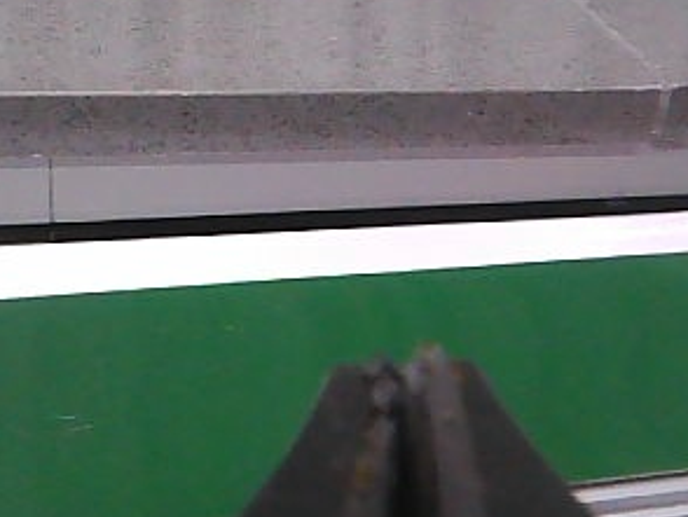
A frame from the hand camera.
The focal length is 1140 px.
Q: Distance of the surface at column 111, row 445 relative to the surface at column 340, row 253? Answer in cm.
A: 27.9 cm
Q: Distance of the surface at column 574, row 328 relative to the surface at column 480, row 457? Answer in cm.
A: 42.6 cm
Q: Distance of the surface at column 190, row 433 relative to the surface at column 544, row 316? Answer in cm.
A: 17.2 cm
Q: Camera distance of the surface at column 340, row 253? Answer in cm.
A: 68.8 cm
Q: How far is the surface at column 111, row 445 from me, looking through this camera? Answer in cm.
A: 43.1 cm
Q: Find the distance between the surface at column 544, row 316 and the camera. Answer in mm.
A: 518 mm
